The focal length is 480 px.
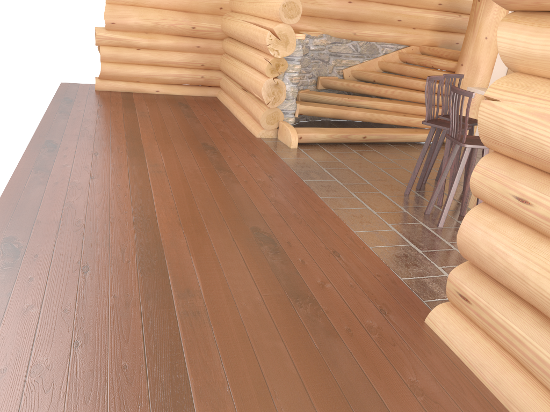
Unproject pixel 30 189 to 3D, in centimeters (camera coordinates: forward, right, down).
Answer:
(450, -231, -16)

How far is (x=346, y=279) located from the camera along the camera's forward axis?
11.8 feet

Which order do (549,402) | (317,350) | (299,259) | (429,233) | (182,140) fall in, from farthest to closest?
(182,140), (429,233), (299,259), (317,350), (549,402)

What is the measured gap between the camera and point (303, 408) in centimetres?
238

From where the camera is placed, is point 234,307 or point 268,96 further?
point 268,96

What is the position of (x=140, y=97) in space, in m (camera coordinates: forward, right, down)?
(8.85, -2.49, -2.01)

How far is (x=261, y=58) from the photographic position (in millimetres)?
6992

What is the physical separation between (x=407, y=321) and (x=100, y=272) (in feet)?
6.96

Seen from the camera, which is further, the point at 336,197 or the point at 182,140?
the point at 182,140

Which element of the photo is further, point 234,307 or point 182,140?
point 182,140

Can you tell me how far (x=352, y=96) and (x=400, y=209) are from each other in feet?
11.5

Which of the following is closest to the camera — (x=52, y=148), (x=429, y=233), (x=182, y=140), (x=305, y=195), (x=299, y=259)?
(x=299, y=259)

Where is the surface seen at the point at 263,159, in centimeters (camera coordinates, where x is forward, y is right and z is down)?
(615, -15, -61)

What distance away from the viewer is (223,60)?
364 inches

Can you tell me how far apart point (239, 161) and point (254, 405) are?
3.91 meters

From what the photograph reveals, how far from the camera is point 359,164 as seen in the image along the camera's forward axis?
636 centimetres

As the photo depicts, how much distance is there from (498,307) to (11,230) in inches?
138

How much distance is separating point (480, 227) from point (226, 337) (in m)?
1.63

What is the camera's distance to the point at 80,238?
3731 millimetres

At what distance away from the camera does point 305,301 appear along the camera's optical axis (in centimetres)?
326

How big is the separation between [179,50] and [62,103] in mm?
2513

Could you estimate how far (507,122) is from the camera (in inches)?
100

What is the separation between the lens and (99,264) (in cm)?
341
